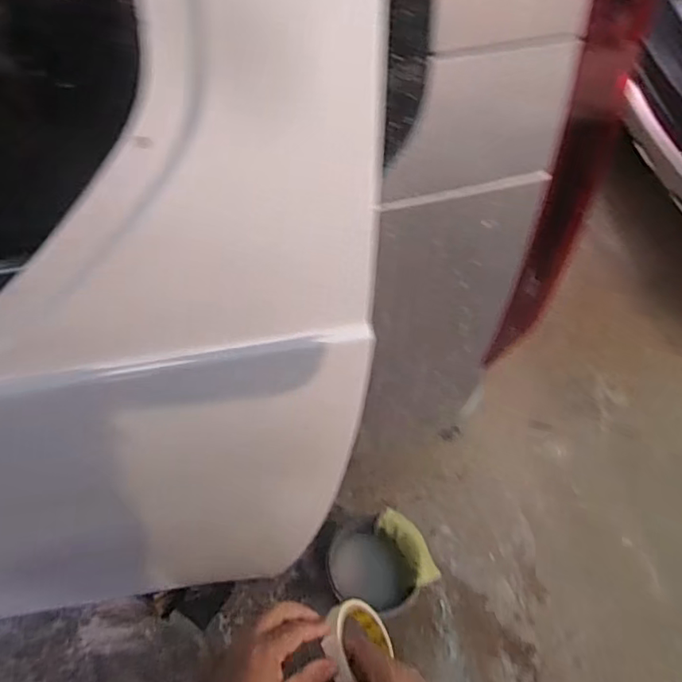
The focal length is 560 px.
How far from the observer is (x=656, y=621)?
1502mm

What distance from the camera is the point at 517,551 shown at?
1601 mm

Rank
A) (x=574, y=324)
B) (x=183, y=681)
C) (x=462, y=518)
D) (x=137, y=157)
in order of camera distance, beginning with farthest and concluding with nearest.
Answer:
1. (x=574, y=324)
2. (x=462, y=518)
3. (x=183, y=681)
4. (x=137, y=157)

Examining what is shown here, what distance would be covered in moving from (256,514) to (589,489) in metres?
1.210

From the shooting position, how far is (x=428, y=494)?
1638mm

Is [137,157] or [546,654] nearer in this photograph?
[137,157]

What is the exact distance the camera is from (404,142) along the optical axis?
602 millimetres

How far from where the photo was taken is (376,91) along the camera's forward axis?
401mm

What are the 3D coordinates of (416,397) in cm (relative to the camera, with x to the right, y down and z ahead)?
(14.8, 10.9, 109.5)

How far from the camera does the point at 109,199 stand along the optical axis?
42.4 cm

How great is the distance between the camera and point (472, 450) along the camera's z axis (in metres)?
1.696

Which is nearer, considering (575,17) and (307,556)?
(575,17)

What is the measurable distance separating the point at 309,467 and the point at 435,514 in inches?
39.67

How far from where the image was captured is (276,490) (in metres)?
0.782

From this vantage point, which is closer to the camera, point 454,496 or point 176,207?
point 176,207

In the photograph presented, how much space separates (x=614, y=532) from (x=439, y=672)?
2.042 feet

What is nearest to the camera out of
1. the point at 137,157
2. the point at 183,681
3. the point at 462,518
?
the point at 137,157

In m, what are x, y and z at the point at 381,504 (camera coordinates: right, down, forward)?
(0.115, 0.468, 1.608)

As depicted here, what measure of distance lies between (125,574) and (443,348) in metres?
0.607

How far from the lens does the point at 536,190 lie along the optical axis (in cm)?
69.9

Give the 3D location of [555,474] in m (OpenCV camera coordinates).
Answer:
(0.641, 0.401, 1.677)

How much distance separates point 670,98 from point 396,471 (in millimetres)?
1512

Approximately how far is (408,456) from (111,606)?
90.2cm
